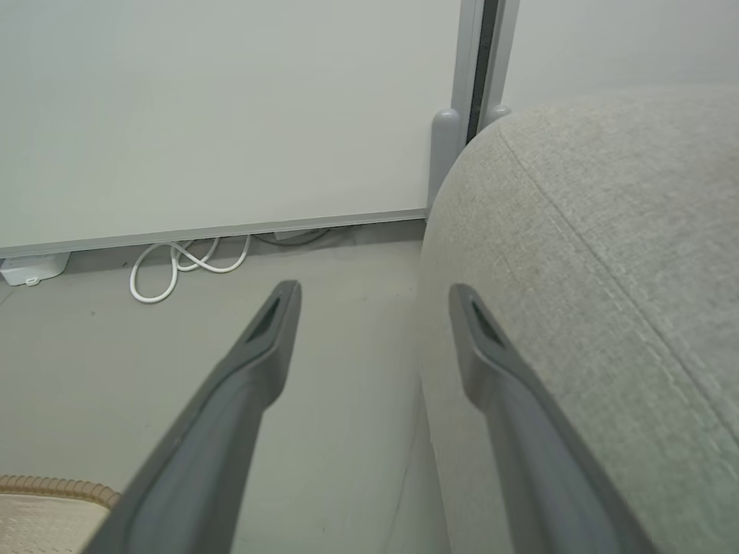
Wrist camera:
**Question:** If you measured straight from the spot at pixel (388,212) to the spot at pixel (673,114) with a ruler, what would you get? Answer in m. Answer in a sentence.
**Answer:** The 3D distance between the spot at pixel (388,212) and the spot at pixel (673,114) comes to 0.463 metres.

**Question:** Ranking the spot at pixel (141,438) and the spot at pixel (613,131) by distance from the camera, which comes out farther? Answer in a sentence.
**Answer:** Of the spot at pixel (141,438) and the spot at pixel (613,131), the more distant from the viewpoint is the spot at pixel (141,438).

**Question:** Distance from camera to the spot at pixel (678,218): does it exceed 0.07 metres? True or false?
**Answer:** True.

